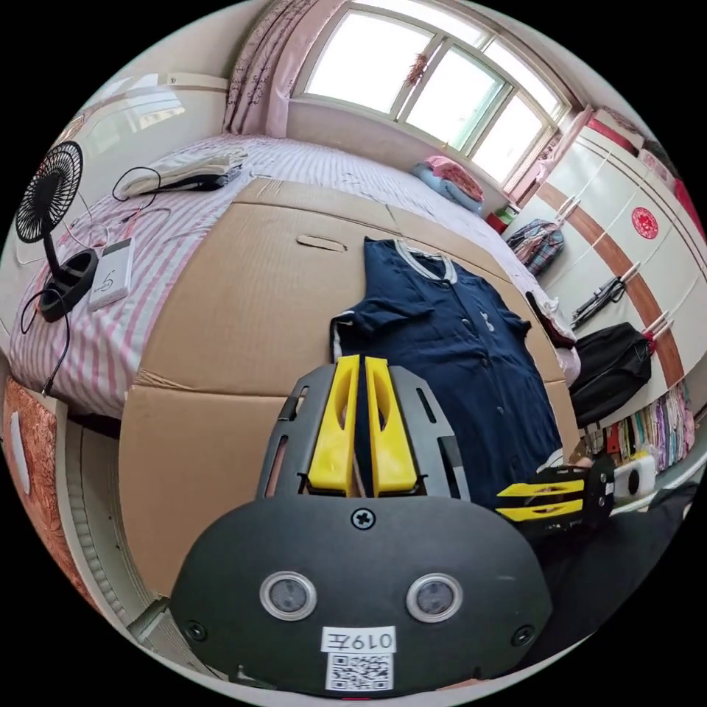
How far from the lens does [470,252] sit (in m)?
1.020

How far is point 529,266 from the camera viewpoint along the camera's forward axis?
7.038 ft

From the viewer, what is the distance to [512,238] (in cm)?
233.0

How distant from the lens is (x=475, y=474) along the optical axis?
1.106ft

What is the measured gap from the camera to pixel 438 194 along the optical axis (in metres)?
1.842

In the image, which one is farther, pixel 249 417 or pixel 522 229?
pixel 522 229

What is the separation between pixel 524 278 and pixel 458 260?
1.203 m

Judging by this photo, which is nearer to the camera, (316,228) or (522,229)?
(316,228)

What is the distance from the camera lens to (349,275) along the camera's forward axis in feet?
1.663

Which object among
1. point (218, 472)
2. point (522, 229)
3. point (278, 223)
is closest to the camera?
point (218, 472)

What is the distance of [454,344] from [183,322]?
602 millimetres

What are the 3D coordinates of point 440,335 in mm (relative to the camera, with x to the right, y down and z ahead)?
(210, -58, 498)

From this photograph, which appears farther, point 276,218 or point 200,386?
point 276,218

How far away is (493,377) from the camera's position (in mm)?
492

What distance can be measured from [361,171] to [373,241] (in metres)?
1.445

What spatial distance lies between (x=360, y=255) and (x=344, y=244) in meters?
0.062

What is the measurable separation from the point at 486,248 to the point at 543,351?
106.3 cm

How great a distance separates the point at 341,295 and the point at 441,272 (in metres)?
0.439

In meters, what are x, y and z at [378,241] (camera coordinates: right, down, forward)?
(0.065, -0.370, 0.595)

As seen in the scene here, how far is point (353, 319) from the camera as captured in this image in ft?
1.270

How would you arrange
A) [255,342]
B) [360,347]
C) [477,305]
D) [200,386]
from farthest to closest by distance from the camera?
[477,305] → [360,347] → [255,342] → [200,386]

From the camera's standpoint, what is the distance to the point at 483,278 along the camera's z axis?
0.794m

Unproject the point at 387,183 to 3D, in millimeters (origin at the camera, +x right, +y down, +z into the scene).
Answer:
(241, -1437, 1345)
